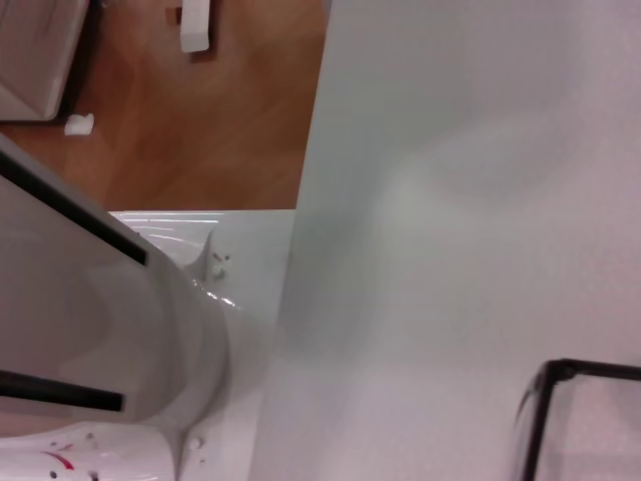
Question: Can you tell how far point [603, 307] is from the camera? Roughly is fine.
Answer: Roughly 0.24 m from the viewpoint.

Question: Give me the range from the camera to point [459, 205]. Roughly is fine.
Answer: Estimated at 0.26 m.

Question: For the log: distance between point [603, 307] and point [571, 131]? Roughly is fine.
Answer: Roughly 0.08 m.

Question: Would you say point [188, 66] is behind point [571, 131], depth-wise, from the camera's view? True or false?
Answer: true

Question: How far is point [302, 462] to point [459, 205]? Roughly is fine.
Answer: I get 0.12 m.

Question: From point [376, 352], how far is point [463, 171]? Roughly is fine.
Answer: Close to 0.09 m.

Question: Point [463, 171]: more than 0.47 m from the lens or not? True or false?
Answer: false

